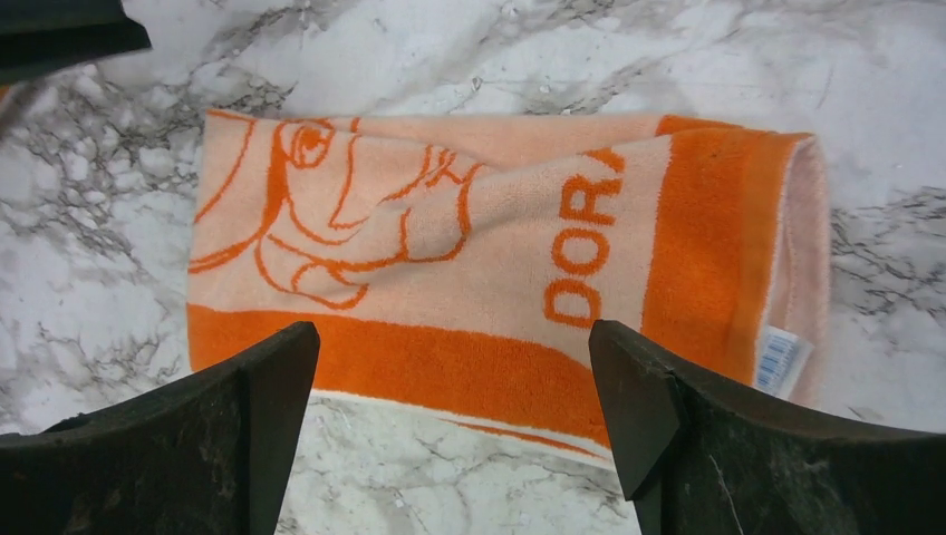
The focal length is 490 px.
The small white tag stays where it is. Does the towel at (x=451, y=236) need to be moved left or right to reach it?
Right.
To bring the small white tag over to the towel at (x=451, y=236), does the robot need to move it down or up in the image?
Up.
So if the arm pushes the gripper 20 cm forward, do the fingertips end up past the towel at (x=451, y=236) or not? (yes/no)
Yes.
